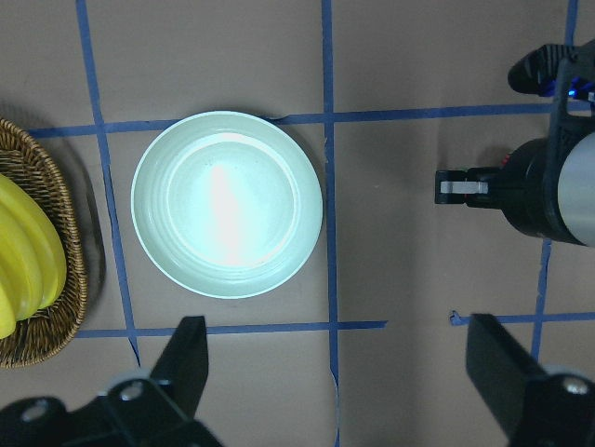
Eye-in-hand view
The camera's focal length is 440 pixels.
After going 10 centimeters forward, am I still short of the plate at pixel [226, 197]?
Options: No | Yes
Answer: Yes
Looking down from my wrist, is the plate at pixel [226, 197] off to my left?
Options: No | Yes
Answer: Yes
